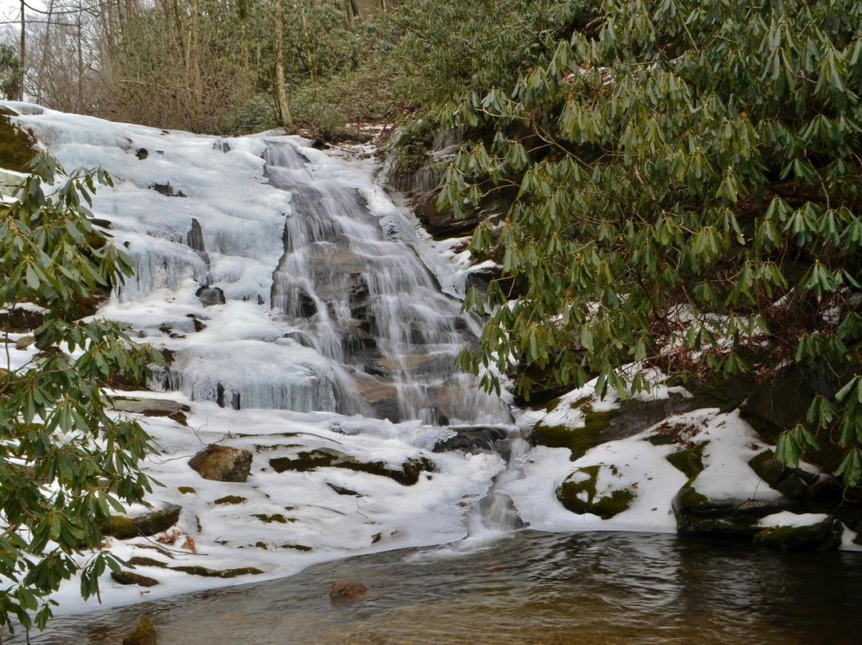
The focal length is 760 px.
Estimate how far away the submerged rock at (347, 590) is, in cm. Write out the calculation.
Opposite edges: (328, 590), (367, 590)
Actual span ≈ 31.4 cm
Span in pixels = 367 - 328 = 39 px
Distance from the camera = focal length · actual span / span in pixels = 760 · 31.4 / 39 = 611.9 cm
